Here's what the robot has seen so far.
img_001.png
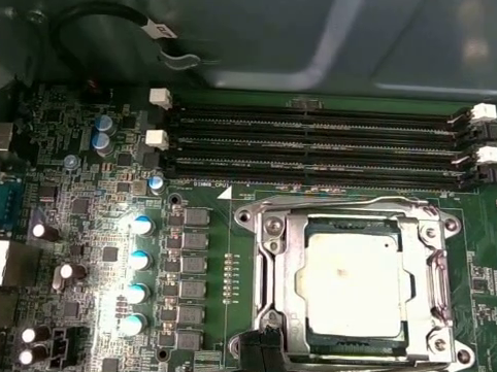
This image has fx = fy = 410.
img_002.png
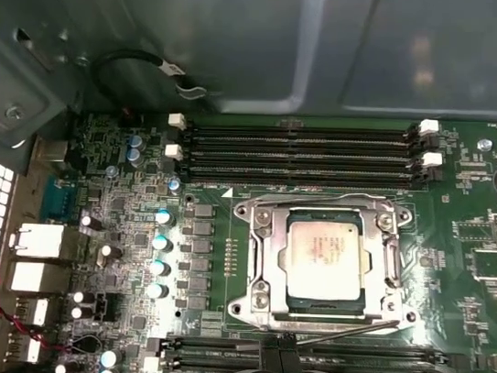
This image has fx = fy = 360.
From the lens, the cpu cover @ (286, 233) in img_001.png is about 17.8 cm away.
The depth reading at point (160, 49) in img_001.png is 17.2 cm.
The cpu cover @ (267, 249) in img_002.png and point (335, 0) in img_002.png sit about 12.5 cm from each other.
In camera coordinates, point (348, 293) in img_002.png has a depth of 19.0 cm.
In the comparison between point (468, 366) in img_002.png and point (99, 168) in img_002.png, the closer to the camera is point (468, 366) in img_002.png.
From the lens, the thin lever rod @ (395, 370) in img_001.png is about 17.2 cm away.
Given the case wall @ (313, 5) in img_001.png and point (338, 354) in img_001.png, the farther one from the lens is point (338, 354) in img_001.png.
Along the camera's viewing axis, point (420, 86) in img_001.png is 19.8 cm out.
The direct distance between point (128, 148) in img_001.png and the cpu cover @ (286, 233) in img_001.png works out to 8.4 cm.
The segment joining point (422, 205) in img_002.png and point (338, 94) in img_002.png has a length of 8.2 cm.
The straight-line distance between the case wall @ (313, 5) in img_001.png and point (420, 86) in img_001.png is 8.0 cm.
